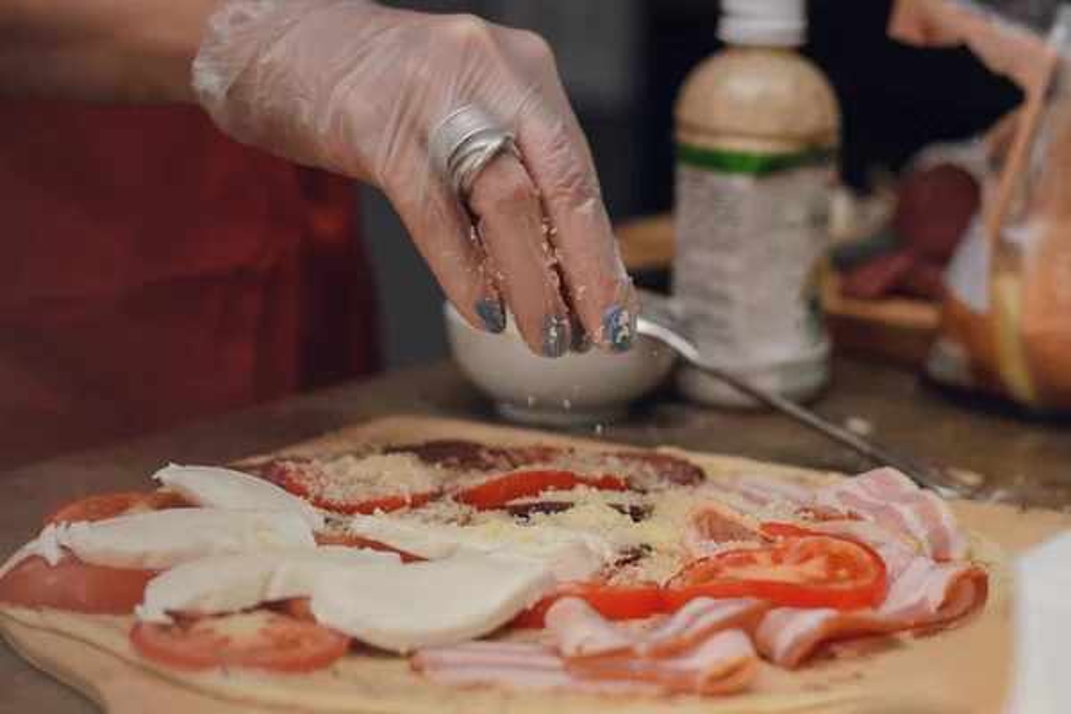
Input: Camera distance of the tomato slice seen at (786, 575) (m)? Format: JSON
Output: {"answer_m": 0.628}
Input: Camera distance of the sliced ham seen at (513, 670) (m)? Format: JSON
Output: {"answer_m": 0.586}
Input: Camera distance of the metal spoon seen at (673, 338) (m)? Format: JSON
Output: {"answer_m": 0.830}
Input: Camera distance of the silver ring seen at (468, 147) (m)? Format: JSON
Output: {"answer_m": 0.701}
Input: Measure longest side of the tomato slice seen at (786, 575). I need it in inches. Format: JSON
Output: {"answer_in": 2.5}
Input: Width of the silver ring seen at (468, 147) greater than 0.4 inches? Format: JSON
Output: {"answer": true}
